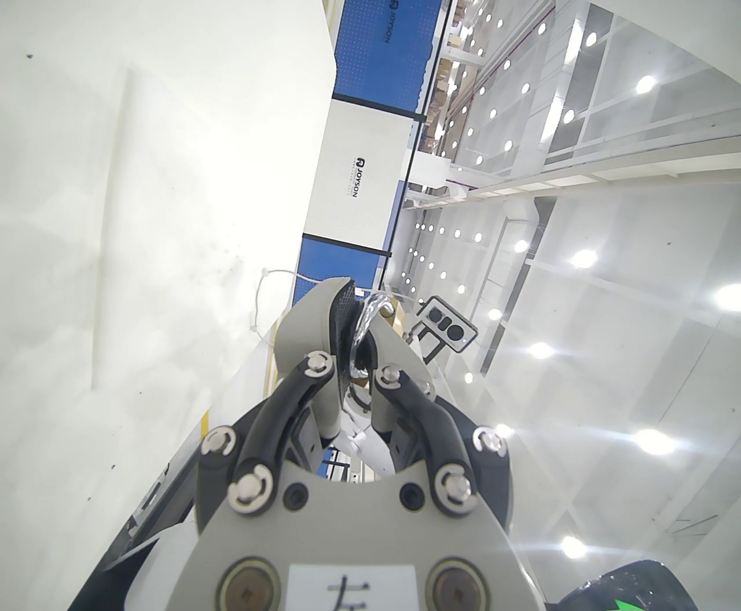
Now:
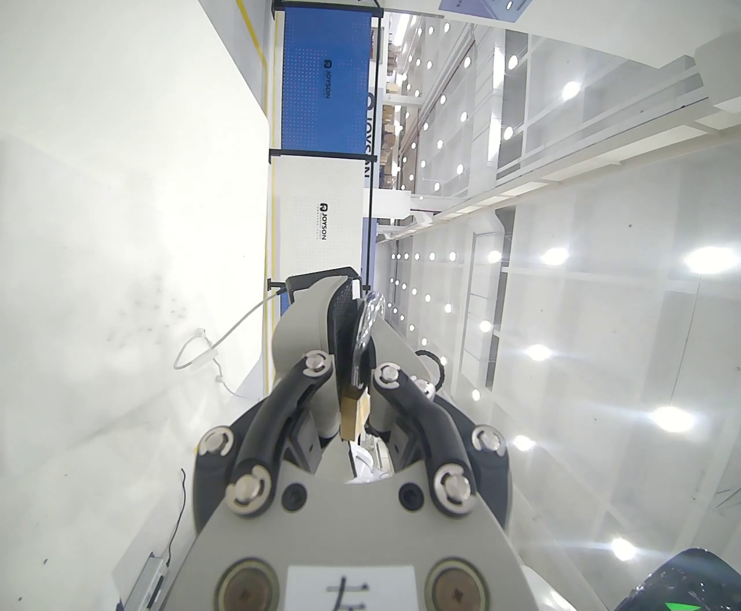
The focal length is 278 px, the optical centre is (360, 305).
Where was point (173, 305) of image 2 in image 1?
[233, 252]
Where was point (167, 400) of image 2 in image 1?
[214, 339]
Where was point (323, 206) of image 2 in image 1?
[360, 161]
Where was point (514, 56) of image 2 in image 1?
[593, 34]
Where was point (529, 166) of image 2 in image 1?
[582, 158]
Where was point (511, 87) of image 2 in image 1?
[583, 66]
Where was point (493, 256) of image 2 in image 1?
[520, 245]
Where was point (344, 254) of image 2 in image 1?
[371, 215]
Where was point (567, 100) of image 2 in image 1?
[639, 95]
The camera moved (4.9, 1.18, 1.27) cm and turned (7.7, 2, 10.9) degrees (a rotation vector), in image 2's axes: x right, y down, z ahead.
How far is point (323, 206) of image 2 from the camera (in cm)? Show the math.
In image 1: (360, 161)
Lens distortion: small
Without the rotation = (360, 161) rotated by (-7.7, -2, -10.9) degrees = (328, 208)
Parallax in x = 328 - 323 = 5 px, too small to triangulate
Depth by eye ≈ 296.3 cm
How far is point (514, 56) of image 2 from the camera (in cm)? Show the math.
In image 1: (593, 34)
Lens distortion: too large to triangulate
Depth by eye ≈ 671.7 cm
